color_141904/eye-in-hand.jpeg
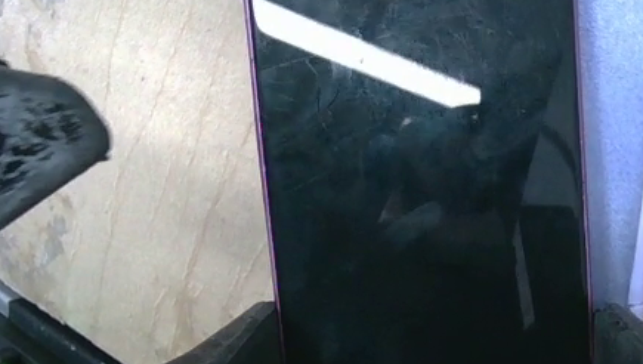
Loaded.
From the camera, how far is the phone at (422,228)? 0.140 m
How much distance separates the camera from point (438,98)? 0.138 m
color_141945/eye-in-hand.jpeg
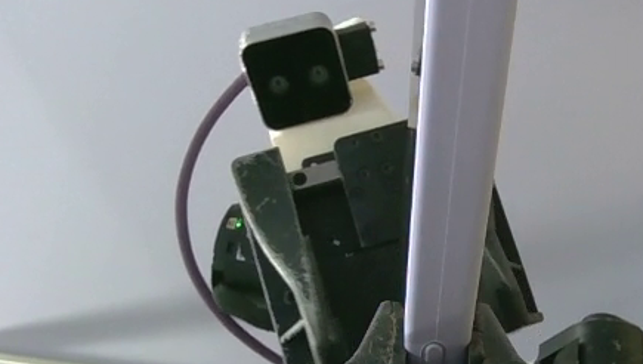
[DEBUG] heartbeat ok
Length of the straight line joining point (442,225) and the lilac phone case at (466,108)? 0.019 m
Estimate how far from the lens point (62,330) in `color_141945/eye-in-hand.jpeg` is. 0.906 m
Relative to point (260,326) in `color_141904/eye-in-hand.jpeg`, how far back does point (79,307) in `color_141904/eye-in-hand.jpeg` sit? 0.166 m
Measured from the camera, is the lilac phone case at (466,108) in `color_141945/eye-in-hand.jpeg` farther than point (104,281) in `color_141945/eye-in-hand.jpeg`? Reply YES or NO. NO
